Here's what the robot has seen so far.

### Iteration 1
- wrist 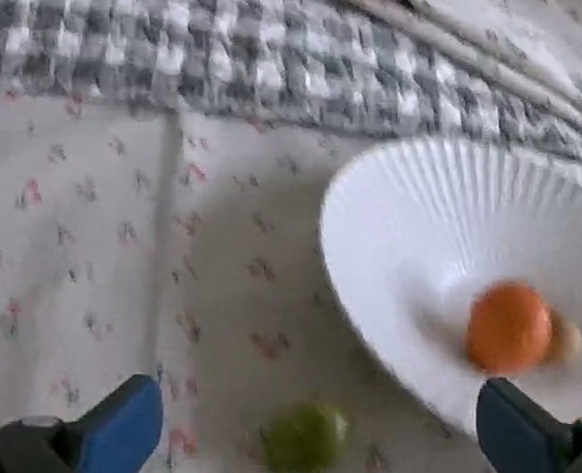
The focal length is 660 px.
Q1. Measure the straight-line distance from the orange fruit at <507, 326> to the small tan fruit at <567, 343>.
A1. Approx. 44 mm

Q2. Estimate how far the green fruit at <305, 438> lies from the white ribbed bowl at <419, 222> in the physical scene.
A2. Approx. 151 mm


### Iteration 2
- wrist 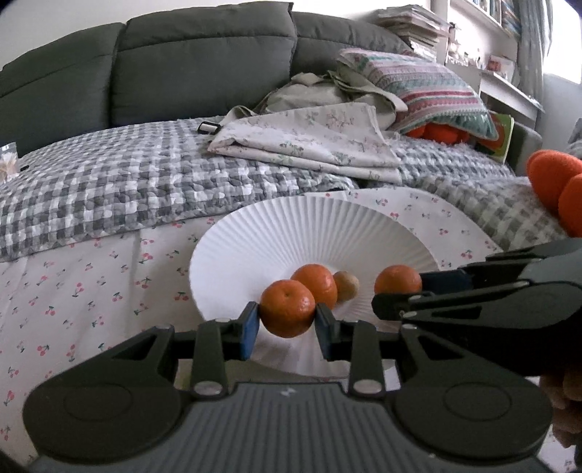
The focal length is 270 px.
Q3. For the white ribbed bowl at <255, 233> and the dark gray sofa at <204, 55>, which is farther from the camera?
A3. The dark gray sofa

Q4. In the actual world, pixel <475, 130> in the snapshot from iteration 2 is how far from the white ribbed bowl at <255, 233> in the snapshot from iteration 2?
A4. Approx. 656 mm


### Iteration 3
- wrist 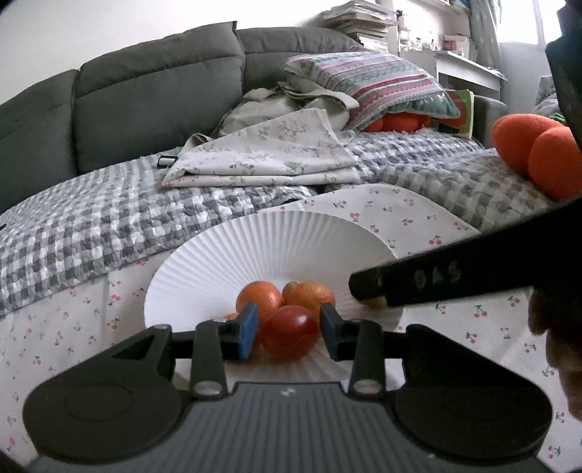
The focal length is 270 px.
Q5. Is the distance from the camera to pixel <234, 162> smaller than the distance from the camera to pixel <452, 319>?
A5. Nope

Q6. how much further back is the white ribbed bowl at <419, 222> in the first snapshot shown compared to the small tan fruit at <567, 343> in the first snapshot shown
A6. Approx. 45 mm

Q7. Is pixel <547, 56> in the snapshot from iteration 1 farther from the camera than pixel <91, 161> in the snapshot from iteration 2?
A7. Yep

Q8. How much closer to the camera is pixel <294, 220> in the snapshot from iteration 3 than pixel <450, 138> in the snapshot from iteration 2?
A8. 290 mm

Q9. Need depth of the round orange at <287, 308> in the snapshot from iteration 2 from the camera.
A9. Approx. 142 mm

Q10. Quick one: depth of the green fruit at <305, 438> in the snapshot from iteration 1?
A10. Approx. 228 mm

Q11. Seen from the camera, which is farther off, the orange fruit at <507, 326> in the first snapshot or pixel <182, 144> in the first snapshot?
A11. Pixel <182, 144> in the first snapshot

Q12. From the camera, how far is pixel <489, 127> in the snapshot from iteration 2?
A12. Approx. 529 mm

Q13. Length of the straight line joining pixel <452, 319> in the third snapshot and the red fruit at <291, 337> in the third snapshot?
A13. Approx. 149 mm

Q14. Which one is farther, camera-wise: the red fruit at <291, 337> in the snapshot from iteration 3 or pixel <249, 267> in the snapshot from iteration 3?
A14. Pixel <249, 267> in the snapshot from iteration 3

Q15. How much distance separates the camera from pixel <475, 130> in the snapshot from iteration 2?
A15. Approx. 537 mm

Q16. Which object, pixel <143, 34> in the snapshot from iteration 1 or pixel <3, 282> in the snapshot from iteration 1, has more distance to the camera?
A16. Pixel <143, 34> in the snapshot from iteration 1

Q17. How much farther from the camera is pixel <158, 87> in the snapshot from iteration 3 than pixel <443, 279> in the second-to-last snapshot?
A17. 486 mm

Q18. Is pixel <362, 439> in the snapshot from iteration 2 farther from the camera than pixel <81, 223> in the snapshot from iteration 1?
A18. Nope

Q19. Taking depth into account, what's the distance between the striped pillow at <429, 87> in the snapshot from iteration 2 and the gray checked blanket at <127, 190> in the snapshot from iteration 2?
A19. Approx. 649 mm

